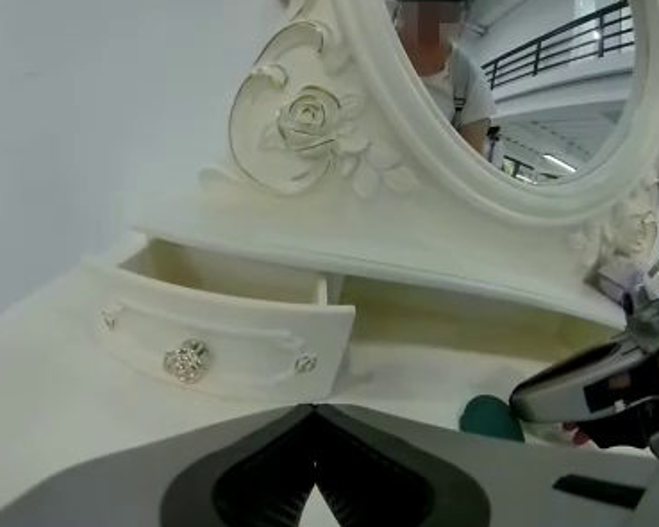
The surface at (306, 245) and the surface at (141, 134) sit about 11.6 in from each other.
The surface at (284, 52) appears at a camera distance of 9.3 in.
The distance from the camera to the surface at (299, 65) is 9.5 in.
Along the optical axis, the surface at (309, 165) lies beyond the surface at (306, 245) by 3.4 in.
From the viewpoint of this photo, the surface at (361, 427) is 3.2 in away.
Seen from the camera, the surface at (549, 206) lies at a depth of 10.9 in.
The camera sees the surface at (141, 134) at a depth of 11.4 in.
